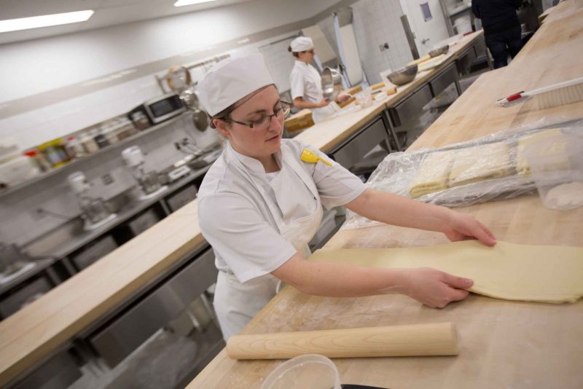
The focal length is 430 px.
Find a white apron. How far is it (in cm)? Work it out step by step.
Pixel: (266, 285)
Edges: (225, 339), (302, 169)
Apparent size = √((302 - 225)² + (339 - 169)²) = 187 px
True size ≈ 59.1 cm
Depth = focal length × true size / apparent size = 430 × 59.1 / 187 = 135.9 cm
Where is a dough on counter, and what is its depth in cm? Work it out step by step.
Pixel: (480, 164)
Edges: (450, 173), (509, 154)
Apparent size = √((509 - 450)² + (173 - 154)²) = 62 px
True size ≈ 18.7 cm
Depth = focal length × true size / apparent size = 430 × 18.7 / 62 = 129.7 cm
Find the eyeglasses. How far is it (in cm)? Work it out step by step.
Pixel: (266, 118)
Edges: (225, 121), (291, 108)
Apparent size = √((291 - 225)² + (121 - 108)²) = 67 px
True size ≈ 17.8 cm
Depth = focal length × true size / apparent size = 430 × 17.8 / 67 = 114.2 cm
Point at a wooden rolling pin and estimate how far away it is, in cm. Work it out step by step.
Pixel: (349, 342)
Edges: (227, 347), (456, 338)
Apparent size = √((456 - 227)² + (347 - 338)²) = 229 px
True size ≈ 44.8 cm
Depth = focal length × true size / apparent size = 430 × 44.8 / 229 = 84.1 cm
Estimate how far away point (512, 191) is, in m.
1.133
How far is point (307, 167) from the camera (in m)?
1.346
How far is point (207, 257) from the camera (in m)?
1.879
